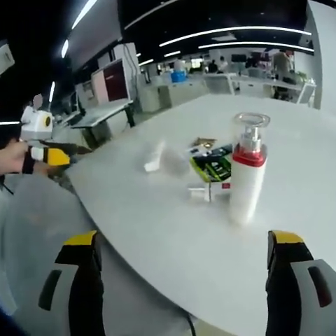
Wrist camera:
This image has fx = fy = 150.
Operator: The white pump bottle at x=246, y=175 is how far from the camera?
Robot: 15.0 centimetres
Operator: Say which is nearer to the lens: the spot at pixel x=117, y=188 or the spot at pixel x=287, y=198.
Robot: the spot at pixel x=287, y=198
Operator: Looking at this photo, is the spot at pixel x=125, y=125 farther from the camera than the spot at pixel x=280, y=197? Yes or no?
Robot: yes
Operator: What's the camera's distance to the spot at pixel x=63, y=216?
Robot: 31.7 centimetres
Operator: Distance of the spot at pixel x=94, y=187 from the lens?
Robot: 39.2 centimetres
